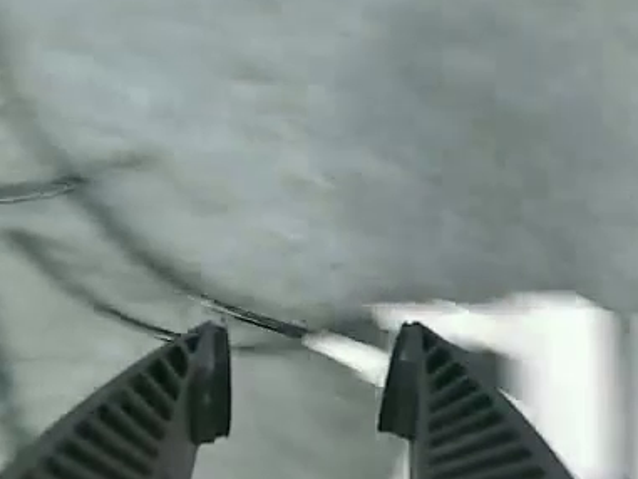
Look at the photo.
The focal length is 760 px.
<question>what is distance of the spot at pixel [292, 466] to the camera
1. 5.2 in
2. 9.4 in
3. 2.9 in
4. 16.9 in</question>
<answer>2</answer>
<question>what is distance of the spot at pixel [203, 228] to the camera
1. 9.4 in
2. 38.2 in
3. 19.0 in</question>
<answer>1</answer>
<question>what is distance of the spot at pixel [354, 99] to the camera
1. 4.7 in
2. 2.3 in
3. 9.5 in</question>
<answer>3</answer>
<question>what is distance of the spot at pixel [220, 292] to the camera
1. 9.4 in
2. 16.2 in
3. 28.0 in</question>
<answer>1</answer>
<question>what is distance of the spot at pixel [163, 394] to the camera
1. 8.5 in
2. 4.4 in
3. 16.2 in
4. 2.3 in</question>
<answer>2</answer>
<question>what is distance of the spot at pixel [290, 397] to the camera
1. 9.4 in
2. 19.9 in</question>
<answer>1</answer>
